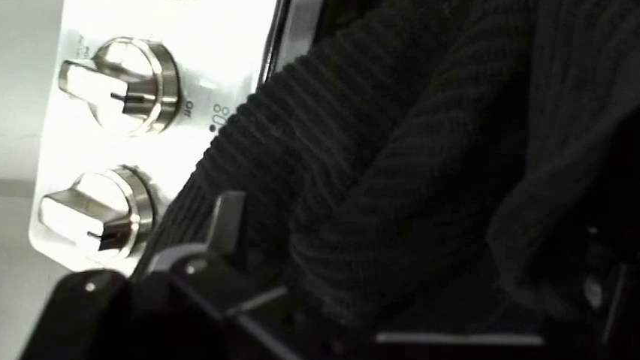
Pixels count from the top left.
How far is pixel (595,288) from where the picture was taken?
[a] 4.1 centimetres
[b] 2.3 centimetres
[c] 7.6 centimetres
[d] 13.8 centimetres
[d] 13.8 centimetres

Depth of pixel (438,164) from the viewer?
[a] 15.7 centimetres
[b] 23.8 centimetres
[c] 10.4 centimetres
[d] 35.9 centimetres
[a] 15.7 centimetres

What depth would a depth sensor at the camera report for pixel (3,204)?
[a] 143.6 centimetres
[b] 83.3 centimetres
[c] 48.3 centimetres
[a] 143.6 centimetres

